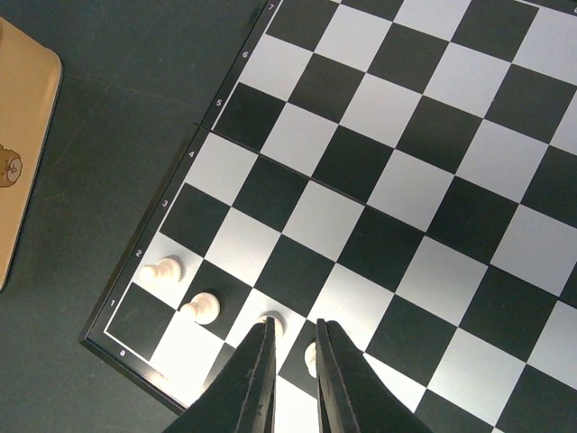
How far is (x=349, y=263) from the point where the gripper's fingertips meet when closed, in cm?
8.5

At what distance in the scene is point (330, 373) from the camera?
0.216ft

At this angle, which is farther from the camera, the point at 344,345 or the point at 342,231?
the point at 342,231

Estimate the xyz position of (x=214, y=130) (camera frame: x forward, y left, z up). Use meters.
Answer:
(0.198, 0.040, 0.049)

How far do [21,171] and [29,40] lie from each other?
83mm

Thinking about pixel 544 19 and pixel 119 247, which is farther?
pixel 119 247

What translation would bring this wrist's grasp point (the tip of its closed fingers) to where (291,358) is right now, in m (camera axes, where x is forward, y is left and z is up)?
(0.078, -0.001, -0.036)

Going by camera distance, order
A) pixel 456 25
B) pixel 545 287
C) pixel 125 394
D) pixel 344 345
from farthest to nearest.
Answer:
pixel 125 394 > pixel 456 25 > pixel 545 287 > pixel 344 345

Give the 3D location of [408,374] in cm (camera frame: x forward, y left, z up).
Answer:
(16.3, -5.8, -7.3)

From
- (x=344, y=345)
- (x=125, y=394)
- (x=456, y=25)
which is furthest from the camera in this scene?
(x=125, y=394)

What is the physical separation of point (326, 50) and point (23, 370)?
0.266 m

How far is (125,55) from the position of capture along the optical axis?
0.235 metres

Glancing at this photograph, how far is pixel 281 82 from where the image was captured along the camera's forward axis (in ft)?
0.637

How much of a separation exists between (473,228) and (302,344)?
0.325ft

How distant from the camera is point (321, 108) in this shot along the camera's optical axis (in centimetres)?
18.8

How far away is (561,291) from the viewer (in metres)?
0.156

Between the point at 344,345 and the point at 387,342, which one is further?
the point at 387,342

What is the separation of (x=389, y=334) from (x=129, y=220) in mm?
164

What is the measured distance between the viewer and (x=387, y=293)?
0.169 m

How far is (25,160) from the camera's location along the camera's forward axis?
8.96 inches

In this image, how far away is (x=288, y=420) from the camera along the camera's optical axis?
0.558 ft

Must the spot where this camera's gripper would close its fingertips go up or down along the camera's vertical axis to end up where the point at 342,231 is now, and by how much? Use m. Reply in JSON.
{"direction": "up", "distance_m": 0.026}

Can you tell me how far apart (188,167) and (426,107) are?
13.0cm

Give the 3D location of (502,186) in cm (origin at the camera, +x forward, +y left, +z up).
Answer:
(16.6, -10.3, 1.5)

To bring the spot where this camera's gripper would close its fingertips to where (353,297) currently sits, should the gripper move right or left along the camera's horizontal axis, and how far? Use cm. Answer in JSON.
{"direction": "right", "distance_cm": 3.1}

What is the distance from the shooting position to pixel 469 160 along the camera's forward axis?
0.170 m
